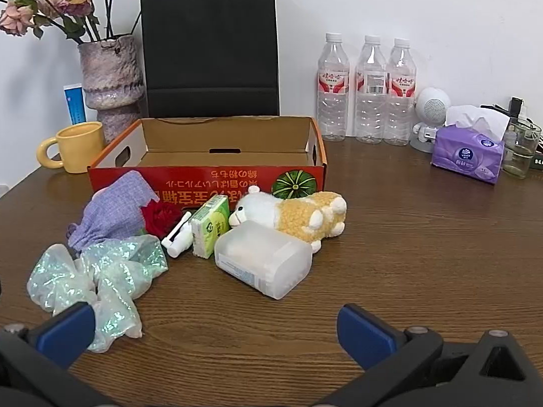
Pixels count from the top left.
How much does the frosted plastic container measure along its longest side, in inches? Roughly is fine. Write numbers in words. four inches
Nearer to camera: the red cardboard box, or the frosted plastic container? the frosted plastic container
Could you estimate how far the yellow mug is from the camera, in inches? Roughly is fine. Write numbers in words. twenty-six inches
